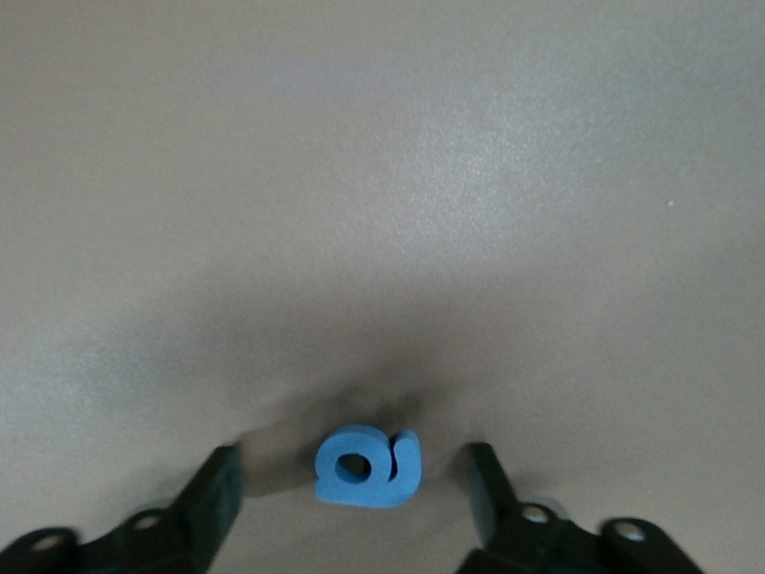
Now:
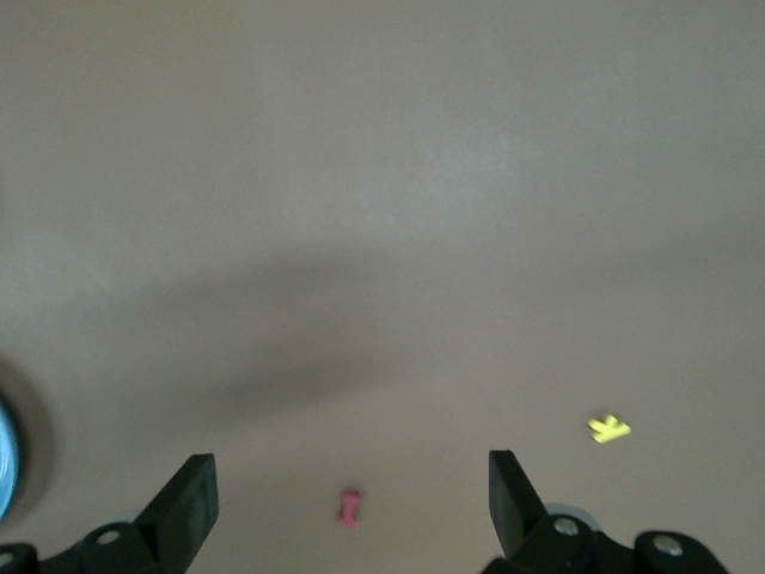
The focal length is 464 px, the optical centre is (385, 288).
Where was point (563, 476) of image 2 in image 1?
out of view
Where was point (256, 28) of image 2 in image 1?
out of view
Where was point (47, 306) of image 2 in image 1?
out of view
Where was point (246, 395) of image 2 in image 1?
out of view
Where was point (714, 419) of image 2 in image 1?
out of view
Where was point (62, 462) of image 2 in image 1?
out of view
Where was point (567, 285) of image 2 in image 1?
out of view
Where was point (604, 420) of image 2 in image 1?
out of view
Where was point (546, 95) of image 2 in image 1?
out of view
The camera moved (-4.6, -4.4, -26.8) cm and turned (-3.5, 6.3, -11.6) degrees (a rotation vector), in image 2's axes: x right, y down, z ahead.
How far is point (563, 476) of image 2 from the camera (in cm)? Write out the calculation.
Match in image 1: out of view, so can't triangulate
Depth by eye ≈ 43.5 cm
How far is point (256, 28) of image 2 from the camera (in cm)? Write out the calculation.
Match in image 1: out of view, so can't triangulate
Depth by eye ≈ 37.3 cm
